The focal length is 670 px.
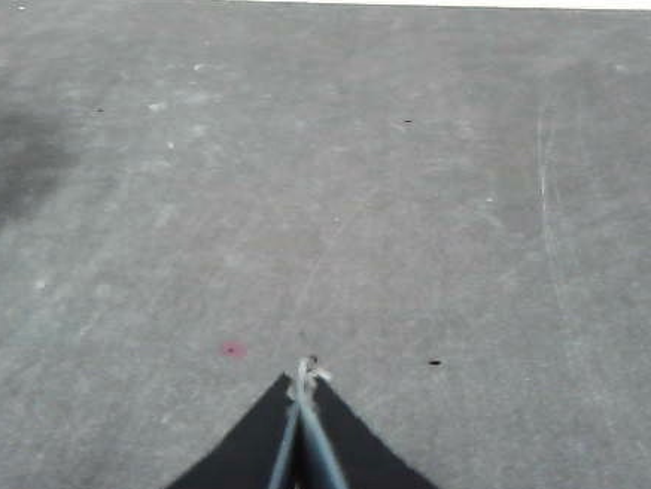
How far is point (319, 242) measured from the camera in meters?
0.36

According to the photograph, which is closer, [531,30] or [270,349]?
[270,349]

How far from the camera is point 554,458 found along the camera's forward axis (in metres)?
0.25

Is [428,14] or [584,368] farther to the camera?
[428,14]

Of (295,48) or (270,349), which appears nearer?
(270,349)

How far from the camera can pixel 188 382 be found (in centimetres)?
27.3

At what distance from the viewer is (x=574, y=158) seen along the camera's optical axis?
43.8 centimetres

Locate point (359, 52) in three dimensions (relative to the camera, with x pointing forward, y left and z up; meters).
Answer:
(0.586, -0.029, 0.166)

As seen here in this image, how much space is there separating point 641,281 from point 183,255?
228mm

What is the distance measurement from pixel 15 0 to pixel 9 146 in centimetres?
32.9

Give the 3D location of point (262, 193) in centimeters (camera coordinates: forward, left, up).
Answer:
(39.6, 3.7, 3.0)

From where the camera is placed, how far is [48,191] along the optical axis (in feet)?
1.28

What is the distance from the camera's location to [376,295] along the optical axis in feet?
1.05

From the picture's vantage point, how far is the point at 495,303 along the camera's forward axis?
319 millimetres

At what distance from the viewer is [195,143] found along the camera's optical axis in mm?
444

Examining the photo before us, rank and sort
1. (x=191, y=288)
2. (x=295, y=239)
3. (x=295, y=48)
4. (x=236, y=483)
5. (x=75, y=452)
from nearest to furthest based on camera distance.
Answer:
(x=236, y=483) → (x=75, y=452) → (x=191, y=288) → (x=295, y=239) → (x=295, y=48)

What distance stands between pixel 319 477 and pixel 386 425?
16.6cm

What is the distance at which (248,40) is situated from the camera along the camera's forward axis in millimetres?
605

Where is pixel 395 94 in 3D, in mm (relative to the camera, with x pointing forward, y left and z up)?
(516, -53, 114)

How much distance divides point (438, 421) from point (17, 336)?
0.18 m

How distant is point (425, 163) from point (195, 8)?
36.4 centimetres

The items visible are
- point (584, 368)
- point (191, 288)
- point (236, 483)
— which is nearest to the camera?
point (236, 483)

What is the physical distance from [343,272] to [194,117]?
0.662 ft
